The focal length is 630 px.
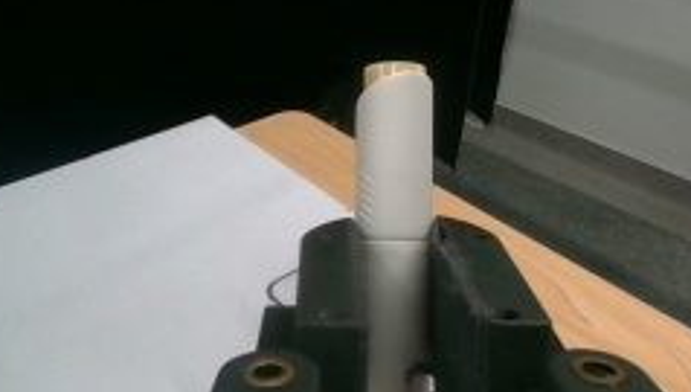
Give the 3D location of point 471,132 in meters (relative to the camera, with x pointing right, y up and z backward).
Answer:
(0.388, 0.194, -1.962)

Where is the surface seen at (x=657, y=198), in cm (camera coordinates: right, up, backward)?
(82.2, -0.9, -166.8)

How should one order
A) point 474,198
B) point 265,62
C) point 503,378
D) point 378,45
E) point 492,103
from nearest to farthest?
1. point 503,378
2. point 265,62
3. point 378,45
4. point 474,198
5. point 492,103

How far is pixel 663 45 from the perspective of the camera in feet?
5.03

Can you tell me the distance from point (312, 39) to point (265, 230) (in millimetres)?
993

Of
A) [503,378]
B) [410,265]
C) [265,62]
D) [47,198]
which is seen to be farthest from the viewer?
[265,62]

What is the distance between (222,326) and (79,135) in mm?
742

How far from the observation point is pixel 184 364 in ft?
1.14

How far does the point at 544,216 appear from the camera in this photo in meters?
1.60

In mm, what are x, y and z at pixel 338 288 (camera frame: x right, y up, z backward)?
(-1, -12, -83)

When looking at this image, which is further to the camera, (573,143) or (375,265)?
(573,143)

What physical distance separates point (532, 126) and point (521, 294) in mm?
1904

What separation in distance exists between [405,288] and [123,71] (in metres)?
1.02

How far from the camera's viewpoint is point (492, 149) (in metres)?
1.87

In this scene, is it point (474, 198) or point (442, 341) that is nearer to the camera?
point (442, 341)

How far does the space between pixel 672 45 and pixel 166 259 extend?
1467 mm

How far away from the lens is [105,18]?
3.180 ft

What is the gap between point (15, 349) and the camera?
0.35 meters

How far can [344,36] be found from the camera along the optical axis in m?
1.46

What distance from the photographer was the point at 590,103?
1733 mm

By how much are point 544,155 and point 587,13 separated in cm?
40.4

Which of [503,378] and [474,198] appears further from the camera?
[474,198]

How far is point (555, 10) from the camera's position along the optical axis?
171.1cm
